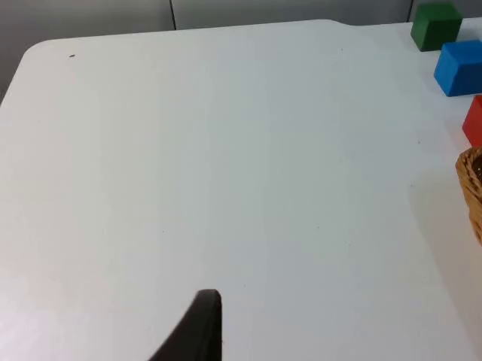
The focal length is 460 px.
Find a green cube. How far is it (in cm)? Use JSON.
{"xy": [436, 25], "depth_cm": 65.5}
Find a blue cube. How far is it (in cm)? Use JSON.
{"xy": [459, 68], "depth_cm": 58.1}
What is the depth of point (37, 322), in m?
0.430
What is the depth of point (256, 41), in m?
0.728
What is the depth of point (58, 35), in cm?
82.7
